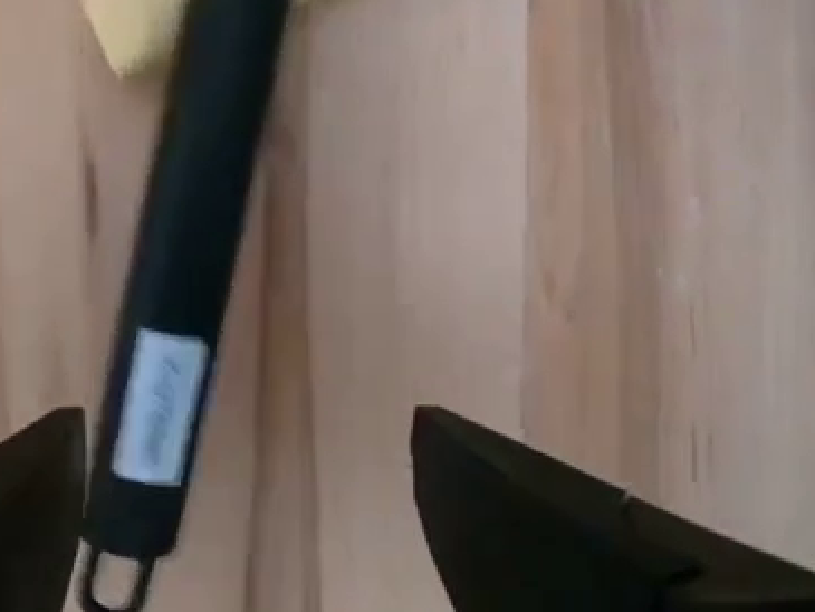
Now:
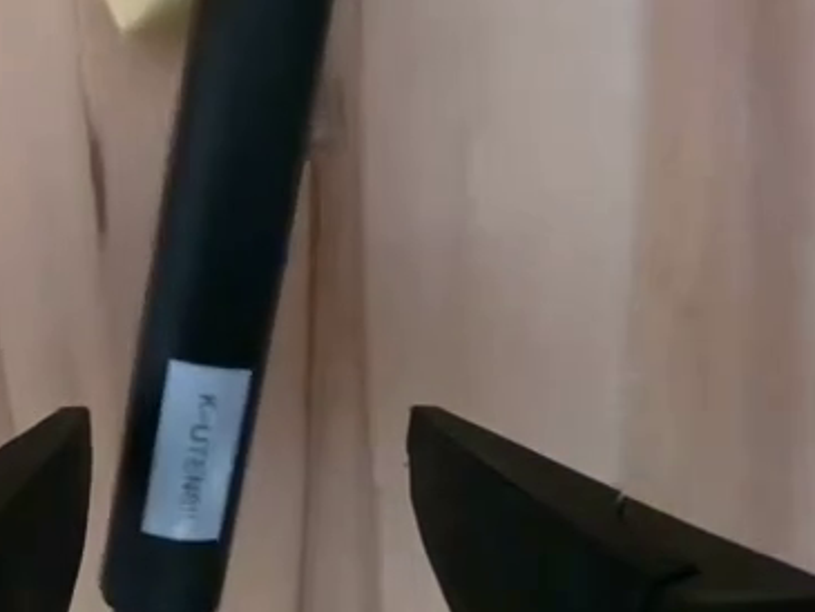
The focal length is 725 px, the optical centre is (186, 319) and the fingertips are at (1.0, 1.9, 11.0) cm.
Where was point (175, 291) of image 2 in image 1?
[148, 280]
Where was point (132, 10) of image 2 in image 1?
[124, 60]
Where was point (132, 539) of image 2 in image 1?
[106, 481]
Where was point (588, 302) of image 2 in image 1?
[490, 308]
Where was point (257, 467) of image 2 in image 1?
[213, 426]
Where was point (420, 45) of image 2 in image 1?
[353, 98]
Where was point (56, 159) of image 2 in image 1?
[57, 180]
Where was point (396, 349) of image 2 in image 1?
[336, 342]
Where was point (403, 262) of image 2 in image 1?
[340, 271]
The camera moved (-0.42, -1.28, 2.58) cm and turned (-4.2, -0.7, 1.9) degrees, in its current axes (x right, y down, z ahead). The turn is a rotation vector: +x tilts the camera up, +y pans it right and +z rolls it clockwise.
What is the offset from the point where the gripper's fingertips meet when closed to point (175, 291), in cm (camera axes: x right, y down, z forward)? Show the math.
Same point in image 1: (148, 280)
Lens distortion: small
With the camera's turn undone = (148, 280) rotated by (4.2, 0.7, -1.9) degrees = (154, 228)
Parallax in y = 228 - 291 = -63 px
Pixels from centre = 228 - 319 = -91 px
Depth = (focal length * move down - pixels from centre * move ahead) / parallax = (725 * (-1.28) - (-91) * 2.58) / (-63) = (-928 - (-234.78)) / (-63) = -693.22 / (-63) = 11.0 cm
Right of the camera = (x - centre x) * depth / focal length = (175 - 186) * 11.0 / 725 = -0.2 cm
Down from the camera = (y - centre y) * depth / focal length = (291 - 319) * 11.0 / 725 = -0.4 cm
Offset = (right, down, depth) - fingertips = (-0.2, -0.4, 11.0) - (1.0, 1.9, 11.0) = (-1.2, -2.3, 0.0) cm
Would closing now pinch that exact spot? no
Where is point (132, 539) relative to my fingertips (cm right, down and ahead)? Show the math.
Same point in image 1: (106, 481)
Lens distortion: small
With the camera's turn undone = (106, 481) rotated by (4.2, 0.7, -1.9) degrees = (120, 428)
Parallax in y = 428 - 539 = -111 px
Pixels from centre = 428 - 319 = 109 px
Depth = (focal length * move down - pixels from centre * move ahead) / parallax = (725 * (-1.28) - 109 * 2.58) / (-111) = (-928 - 281.22) / (-111) = -1209.22 / (-111) = 10.9 cm
Right of the camera = (x - centre x) * depth / focal length = (132 - 186) * 10.9 / 725 = -0.8 cm
Down from the camera = (y - centre y) * depth / focal length = (539 - 319) * 10.9 / 725 = 3.3 cm
Offset = (right, down, depth) - fingertips = (-0.8, 3.3, 10.9) - (1.0, 1.9, 11.0) = (-1.8, 1.4, -0.1) cm
Would closing now pinch that exact spot? maybe
